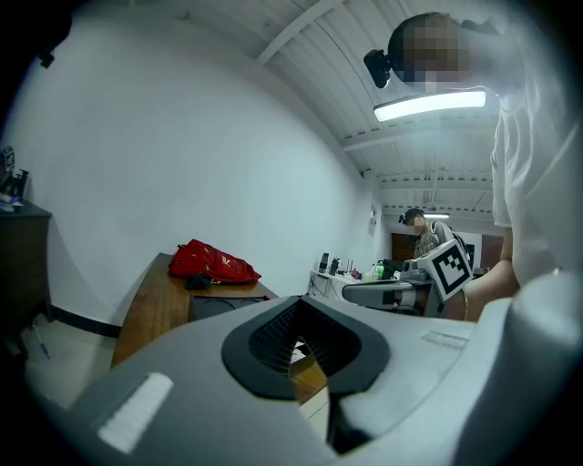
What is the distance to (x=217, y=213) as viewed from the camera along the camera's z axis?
91.4cm

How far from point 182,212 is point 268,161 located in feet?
2.657

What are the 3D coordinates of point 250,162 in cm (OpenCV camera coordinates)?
(-34.8, -57.8, 103.5)

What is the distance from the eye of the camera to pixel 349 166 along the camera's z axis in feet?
7.323

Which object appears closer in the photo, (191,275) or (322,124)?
(191,275)

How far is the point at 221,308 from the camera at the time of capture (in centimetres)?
31.0

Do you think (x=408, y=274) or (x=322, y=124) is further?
(x=322, y=124)

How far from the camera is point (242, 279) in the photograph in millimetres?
708

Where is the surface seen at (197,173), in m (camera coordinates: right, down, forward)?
(-0.653, -0.403, 0.782)

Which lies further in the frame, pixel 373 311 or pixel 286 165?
pixel 286 165

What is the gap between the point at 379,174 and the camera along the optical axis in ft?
8.705

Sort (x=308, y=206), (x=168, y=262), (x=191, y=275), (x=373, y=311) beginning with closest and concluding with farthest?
(x=373, y=311) → (x=191, y=275) → (x=168, y=262) → (x=308, y=206)

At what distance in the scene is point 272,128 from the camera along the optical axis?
44.06 inches

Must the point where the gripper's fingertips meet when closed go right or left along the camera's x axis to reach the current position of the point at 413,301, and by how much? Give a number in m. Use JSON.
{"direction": "right", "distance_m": 0.162}

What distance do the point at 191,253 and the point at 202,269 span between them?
0.419 feet

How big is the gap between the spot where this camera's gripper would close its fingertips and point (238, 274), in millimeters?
716

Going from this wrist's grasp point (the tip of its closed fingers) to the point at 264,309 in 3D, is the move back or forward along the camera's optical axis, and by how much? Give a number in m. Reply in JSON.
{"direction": "back", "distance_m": 0.027}

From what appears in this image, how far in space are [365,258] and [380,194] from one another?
165.1 cm

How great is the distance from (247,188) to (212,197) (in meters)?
0.283

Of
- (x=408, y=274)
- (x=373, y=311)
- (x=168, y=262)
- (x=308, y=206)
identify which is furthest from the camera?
(x=308, y=206)

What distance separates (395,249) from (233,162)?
6.400 metres

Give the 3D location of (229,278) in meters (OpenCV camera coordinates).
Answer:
(-0.331, 0.242, 0.654)

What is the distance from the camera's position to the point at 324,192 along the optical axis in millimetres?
1747

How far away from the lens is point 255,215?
1.121 metres

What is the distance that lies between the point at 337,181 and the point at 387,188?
1803mm

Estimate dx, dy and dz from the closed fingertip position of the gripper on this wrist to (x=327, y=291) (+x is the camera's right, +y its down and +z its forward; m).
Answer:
(0.441, 0.726, 1.581)

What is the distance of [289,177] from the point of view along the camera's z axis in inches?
51.89
